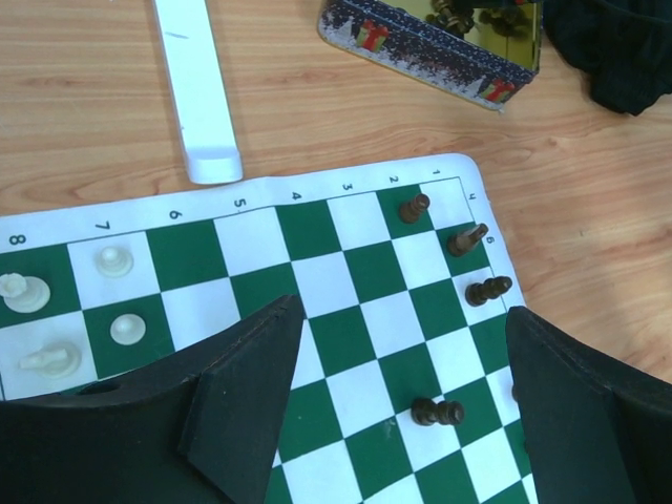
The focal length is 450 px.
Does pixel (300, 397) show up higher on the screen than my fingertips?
no
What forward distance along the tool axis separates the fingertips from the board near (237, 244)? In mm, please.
98
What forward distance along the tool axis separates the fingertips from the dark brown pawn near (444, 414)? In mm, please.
18
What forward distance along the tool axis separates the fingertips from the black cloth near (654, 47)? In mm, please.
327
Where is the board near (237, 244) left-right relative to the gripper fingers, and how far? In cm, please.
10.2 to the left
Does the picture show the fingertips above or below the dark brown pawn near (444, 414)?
above
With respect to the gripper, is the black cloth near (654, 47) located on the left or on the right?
right
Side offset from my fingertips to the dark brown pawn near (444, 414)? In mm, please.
24 to the right
